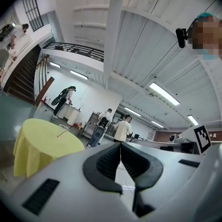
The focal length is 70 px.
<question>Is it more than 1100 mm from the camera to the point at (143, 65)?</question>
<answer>Yep.</answer>
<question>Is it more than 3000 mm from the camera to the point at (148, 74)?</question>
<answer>Nope.</answer>
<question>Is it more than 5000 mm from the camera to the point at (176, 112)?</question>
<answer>Nope.</answer>
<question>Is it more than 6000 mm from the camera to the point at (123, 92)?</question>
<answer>Nope.</answer>
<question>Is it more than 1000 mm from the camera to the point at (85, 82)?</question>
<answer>Yep.</answer>
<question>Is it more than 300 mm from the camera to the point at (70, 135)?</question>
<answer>Yep.</answer>
